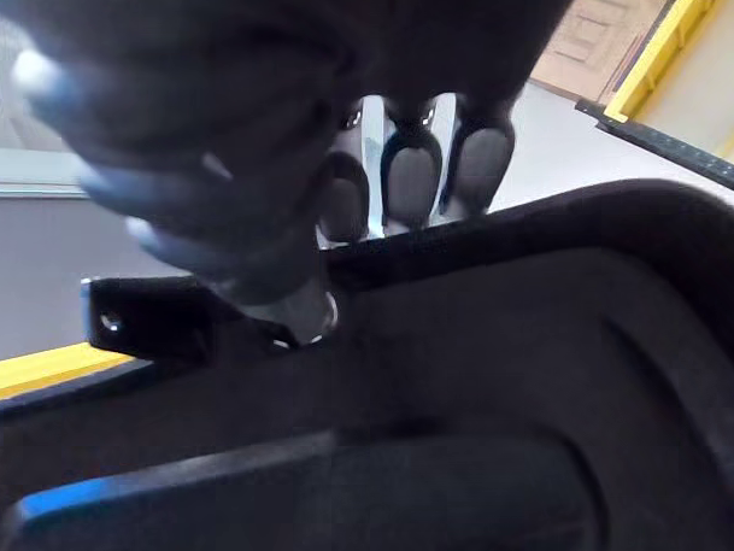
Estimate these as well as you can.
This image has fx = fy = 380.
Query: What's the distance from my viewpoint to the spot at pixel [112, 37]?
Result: 4.6 cm.
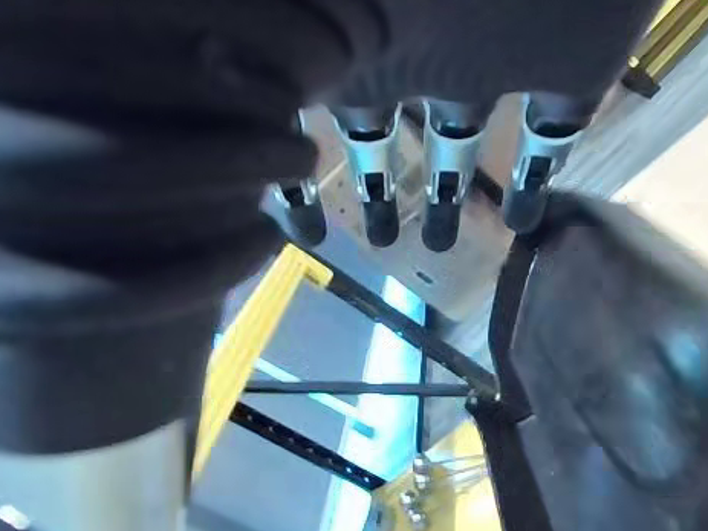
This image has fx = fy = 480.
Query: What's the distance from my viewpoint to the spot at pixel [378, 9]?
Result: 6.8 cm.
